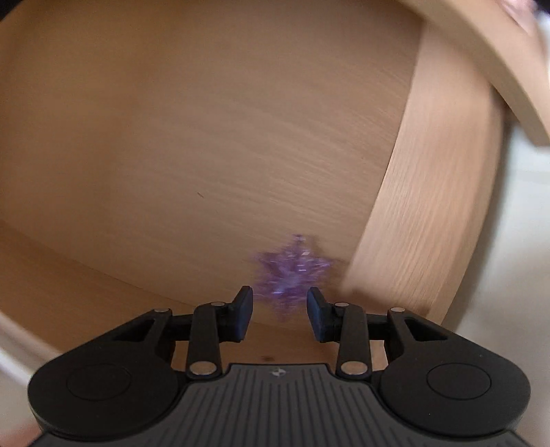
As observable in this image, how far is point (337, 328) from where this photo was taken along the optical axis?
0.092 m

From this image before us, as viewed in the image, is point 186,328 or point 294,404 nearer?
point 294,404

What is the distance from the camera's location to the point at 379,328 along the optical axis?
0.288ft

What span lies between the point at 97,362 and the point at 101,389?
0.011 meters

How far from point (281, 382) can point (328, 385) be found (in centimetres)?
1.1

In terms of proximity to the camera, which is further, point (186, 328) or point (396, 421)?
point (186, 328)

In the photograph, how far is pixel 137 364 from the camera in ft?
0.181

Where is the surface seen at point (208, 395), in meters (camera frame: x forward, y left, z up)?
(0.049, 0.015, -0.034)

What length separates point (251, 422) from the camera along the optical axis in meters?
0.042

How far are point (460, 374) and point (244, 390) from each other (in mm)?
54

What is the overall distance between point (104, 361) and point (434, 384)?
8.3cm

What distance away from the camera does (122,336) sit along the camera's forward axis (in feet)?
0.233

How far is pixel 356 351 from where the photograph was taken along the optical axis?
67mm

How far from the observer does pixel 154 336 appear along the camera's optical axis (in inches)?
2.78

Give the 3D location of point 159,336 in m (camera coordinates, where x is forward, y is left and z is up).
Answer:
(0.071, 0.035, -0.030)

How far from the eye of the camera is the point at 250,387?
0.172 ft
